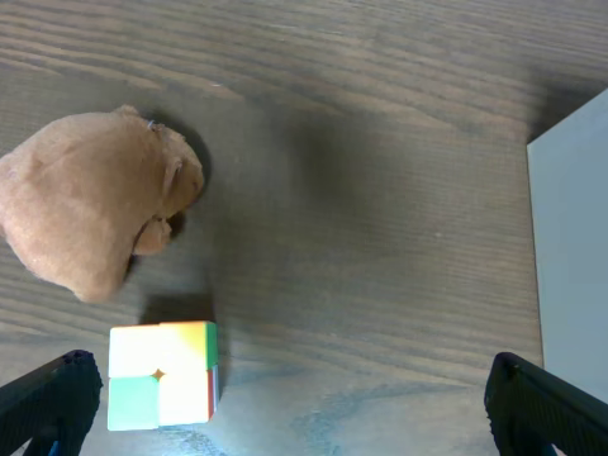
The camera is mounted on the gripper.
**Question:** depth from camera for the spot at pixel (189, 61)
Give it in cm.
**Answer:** 30.4

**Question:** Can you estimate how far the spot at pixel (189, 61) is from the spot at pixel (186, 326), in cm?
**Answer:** 20.0

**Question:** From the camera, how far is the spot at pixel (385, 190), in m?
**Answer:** 0.294

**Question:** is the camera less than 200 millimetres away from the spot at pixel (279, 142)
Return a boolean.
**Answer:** false

